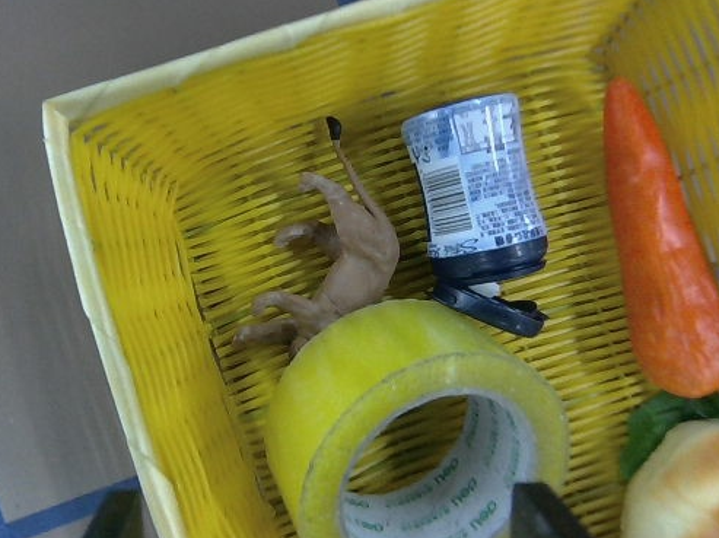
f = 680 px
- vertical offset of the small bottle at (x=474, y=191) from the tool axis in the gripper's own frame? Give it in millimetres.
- Up by 73 millimetres
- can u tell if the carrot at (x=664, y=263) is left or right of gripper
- Right
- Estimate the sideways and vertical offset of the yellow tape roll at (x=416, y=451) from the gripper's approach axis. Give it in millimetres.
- Right by 53 millimetres and down by 45 millimetres
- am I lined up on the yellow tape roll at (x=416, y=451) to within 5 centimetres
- No
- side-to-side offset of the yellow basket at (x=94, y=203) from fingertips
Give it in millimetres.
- Left by 80 millimetres
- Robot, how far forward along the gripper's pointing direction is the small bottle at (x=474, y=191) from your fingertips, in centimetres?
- Approx. 11.7 centimetres
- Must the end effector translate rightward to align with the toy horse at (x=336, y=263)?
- Yes
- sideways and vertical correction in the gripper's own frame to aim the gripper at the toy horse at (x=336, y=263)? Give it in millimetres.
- Right by 15 millimetres and up by 43 millimetres
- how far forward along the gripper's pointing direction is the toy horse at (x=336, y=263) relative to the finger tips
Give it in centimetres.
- Approx. 13.3 centimetres
